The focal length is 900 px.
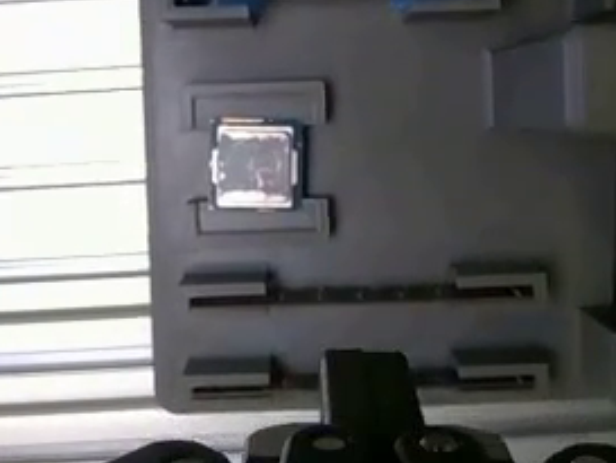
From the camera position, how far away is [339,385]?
0.156m

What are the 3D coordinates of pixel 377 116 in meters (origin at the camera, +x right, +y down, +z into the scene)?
(0.029, -0.047, 0.364)

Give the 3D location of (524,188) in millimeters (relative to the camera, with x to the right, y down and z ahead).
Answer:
(89, -18, 368)

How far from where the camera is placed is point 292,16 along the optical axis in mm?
357

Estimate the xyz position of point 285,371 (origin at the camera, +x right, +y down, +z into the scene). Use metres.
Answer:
(-0.009, 0.057, 0.376)

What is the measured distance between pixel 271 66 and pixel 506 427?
182mm

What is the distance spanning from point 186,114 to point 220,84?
0.059 ft

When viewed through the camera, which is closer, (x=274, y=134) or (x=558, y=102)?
(x=558, y=102)

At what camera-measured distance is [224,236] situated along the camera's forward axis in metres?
0.366

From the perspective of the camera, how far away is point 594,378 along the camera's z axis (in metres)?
0.375

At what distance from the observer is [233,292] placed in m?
0.364

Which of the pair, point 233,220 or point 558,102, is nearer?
point 558,102

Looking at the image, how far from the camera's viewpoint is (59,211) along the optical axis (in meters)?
0.378

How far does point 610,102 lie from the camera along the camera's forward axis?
229mm

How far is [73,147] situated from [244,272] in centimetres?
8.9

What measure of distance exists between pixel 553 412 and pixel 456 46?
0.527 ft

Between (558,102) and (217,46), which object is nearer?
(558,102)

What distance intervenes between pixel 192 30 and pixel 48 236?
0.351 ft

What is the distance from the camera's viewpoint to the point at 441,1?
0.322 m

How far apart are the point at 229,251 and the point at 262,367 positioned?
4.8cm

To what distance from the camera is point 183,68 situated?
360 mm
